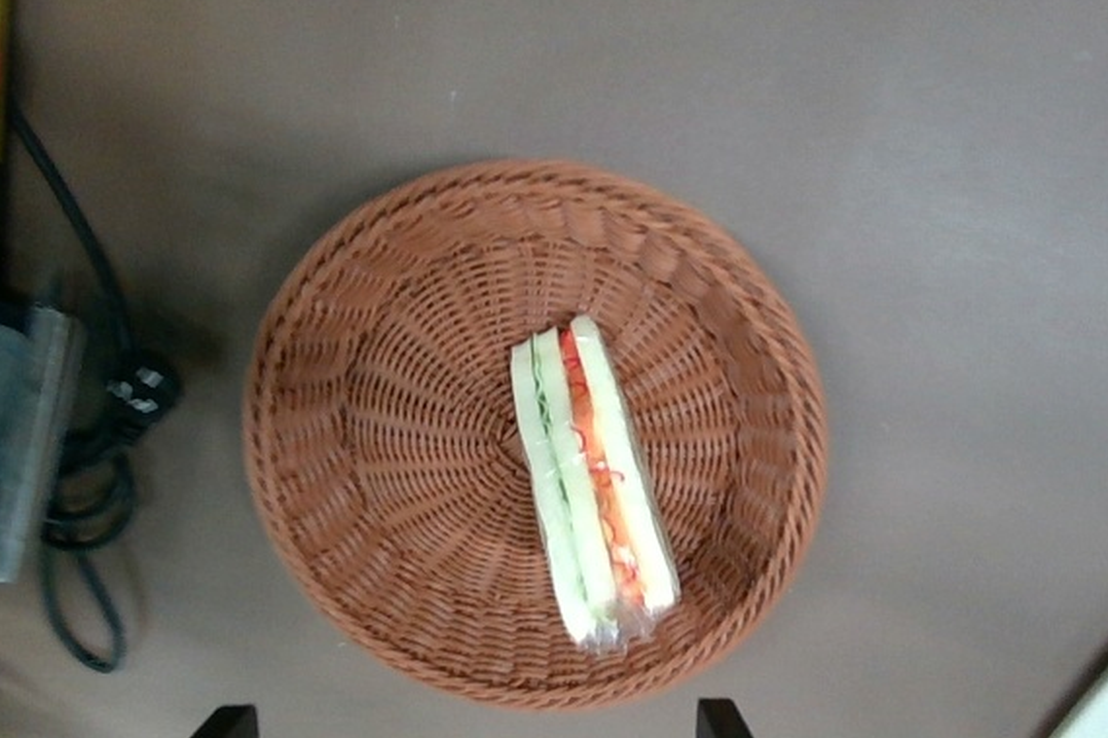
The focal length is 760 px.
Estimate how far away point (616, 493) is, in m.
0.327
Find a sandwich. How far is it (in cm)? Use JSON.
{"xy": [589, 487], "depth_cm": 32.8}
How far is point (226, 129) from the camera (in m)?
0.380
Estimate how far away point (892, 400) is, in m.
0.406
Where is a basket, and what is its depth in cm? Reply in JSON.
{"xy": [365, 507], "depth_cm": 43.0}
